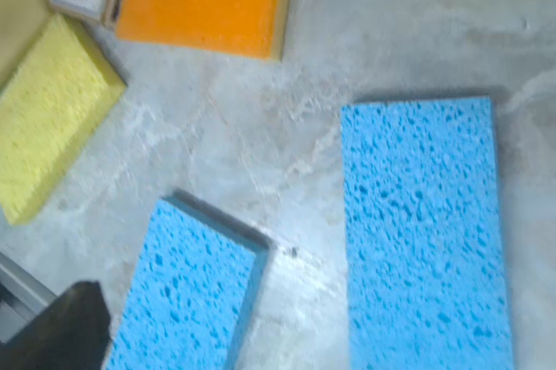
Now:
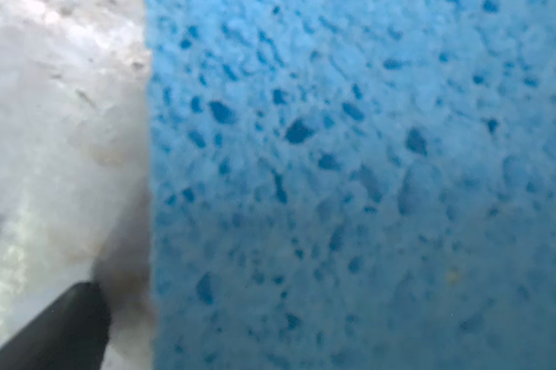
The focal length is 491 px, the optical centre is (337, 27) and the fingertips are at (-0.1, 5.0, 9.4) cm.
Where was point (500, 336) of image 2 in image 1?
[460, 270]
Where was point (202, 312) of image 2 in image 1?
[360, 263]
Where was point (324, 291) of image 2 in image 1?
[398, 253]
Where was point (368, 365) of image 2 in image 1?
[417, 286]
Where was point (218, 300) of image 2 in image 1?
[365, 259]
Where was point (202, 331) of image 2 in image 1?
[361, 272]
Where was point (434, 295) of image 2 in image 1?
[433, 252]
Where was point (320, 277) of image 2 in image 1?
[396, 247]
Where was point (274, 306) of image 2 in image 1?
[383, 260]
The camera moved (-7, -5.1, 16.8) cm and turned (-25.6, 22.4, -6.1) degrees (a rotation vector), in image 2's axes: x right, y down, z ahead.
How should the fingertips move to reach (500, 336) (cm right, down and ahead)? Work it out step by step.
Same point in image 1: (460, 270)
Lens distortion: small
With the camera's turn undone = (460, 270) rotated by (25.6, -22.4, 6.1) degrees = (247, 30)
Shift in y = 30 − 336 = -306 px
Pixels from centre = 30 − 27 = 3 px
Depth = (focal length × move down − pixels from centre × move ahead) / shift = (491 × (-5.1) − 3 × 16.8) / (-306) = (-2504.1 − 50.4) / (-306) = -2554.5 / (-306) = 8.3 cm
Right of the camera ≈ 2.8 cm
Down from the camera ≈ 4.9 cm
From the fingertips = (right, down, depth) − fingertips = (2.8, 4.9, 8.3) − (-0.1, 5.0, 9.4) = (2.9, -0.1, -1.1) cm
Is that point where the fingertips would close? maybe
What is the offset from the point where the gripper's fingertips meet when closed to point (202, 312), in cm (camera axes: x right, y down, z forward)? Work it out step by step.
Same point in image 1: (360, 263)
Lens distortion: small
With the camera's turn undone = (360, 263) rotated by (25.6, -22.4, 6.1) degrees = (153, 23)
Shift in y = 23 − 312 = -289 px
Pixels from centre = 23 − 27 = -4 px
Depth = (focal length × move down − pixels from centre × move ahead) / shift = (491 × (-5.1) − (-4) × 16.8) / (-289) = (-2504.1 − (-67.2)) / (-289) = -2436.9 / (-289) = 8.4 cm
Right of the camera ≈ -2.3 cm
Down from the camera ≈ 4.6 cm
From the fingertips = (right, down, depth) − fingertips = (-2.3, 4.6, 8.4) − (-0.1, 5.0, 9.4) = (-2.2, -0.4, -1.0) cm
Is that point where the fingertips would close? maybe
